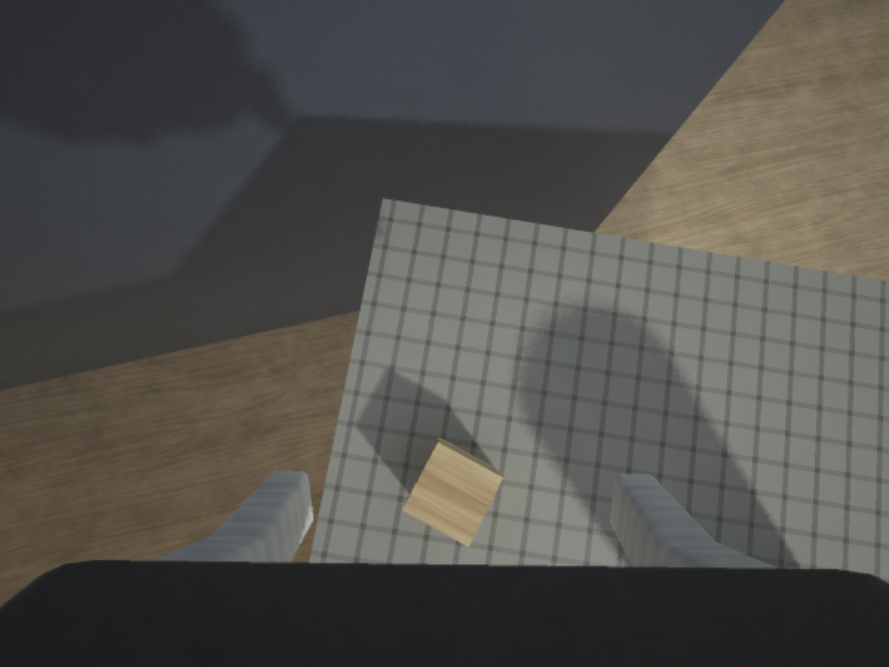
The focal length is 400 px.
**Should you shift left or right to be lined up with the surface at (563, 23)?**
Right for the surface at (563, 23).

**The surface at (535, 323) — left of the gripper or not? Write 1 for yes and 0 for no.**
0

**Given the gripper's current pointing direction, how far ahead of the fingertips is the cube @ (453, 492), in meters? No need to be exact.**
0.06 m from the fingertips.

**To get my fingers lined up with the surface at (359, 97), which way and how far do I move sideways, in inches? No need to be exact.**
3 in to the left, more or less.

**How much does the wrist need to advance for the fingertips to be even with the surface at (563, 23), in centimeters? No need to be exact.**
The surface at (563, 23): 28 cm.

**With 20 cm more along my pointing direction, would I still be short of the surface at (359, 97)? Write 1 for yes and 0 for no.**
1

